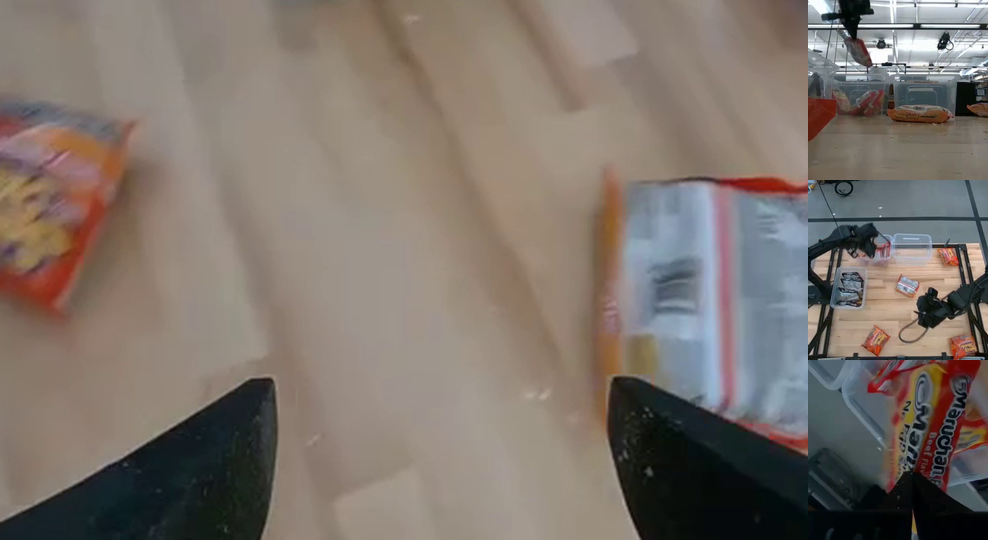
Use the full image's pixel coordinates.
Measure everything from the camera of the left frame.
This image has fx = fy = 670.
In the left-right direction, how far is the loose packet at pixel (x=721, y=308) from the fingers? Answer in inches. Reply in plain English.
For the fingers to line up with the loose packet at pixel (x=721, y=308), the hand should shift 5.9 inches right.

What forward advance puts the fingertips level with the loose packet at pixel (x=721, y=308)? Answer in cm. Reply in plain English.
The approach depth from the fingertips to the loose packet at pixel (x=721, y=308) is about 19.8 centimetres.

